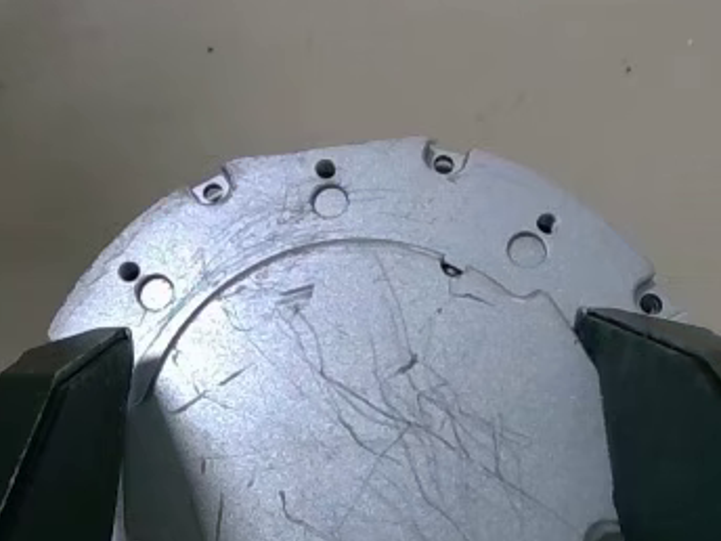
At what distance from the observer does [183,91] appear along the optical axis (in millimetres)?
145

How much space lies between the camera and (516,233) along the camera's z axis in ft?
0.355

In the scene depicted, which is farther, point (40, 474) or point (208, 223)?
point (208, 223)

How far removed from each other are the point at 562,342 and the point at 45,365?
6.0 cm

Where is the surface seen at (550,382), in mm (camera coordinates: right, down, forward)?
(22, 13, 101)

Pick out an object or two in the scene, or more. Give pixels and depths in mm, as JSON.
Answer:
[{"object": "lid", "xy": [386, 445], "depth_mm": 97}]

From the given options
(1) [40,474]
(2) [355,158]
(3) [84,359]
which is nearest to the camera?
(1) [40,474]

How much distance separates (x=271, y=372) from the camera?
0.100 meters

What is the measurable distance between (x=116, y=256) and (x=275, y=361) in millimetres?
26

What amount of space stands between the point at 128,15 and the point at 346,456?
94mm

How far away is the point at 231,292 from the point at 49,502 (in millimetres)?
41

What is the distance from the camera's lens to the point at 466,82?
0.491 ft

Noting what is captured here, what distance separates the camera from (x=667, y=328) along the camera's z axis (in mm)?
95

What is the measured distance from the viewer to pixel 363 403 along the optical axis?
0.098 metres

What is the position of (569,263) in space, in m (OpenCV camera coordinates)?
(0.026, -0.001, 0.107)

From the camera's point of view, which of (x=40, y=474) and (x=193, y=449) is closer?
(x=40, y=474)

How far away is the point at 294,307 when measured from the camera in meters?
0.103

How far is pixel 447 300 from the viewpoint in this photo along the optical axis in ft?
0.340
